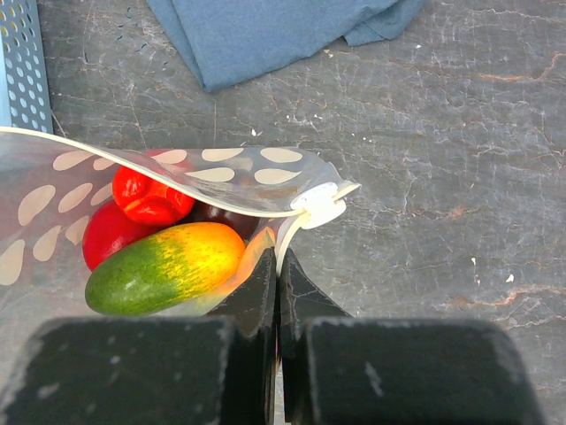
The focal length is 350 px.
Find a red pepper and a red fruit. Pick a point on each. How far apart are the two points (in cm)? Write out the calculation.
Red pepper: pixel (150, 203), depth ≈ 26.1 cm
Red fruit: pixel (110, 230), depth ≈ 26.5 cm
Offset in the image plane ≈ 3.9 cm
Depth offset = 26.5 − 26.1 = 0.4 cm
Straight-line distance = √(offset in the image plane² + depth offset²) = √(3.9² + 0.4²) = 3.9 cm
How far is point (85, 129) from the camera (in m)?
0.368
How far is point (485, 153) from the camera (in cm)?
39.8
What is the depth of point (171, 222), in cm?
27.2
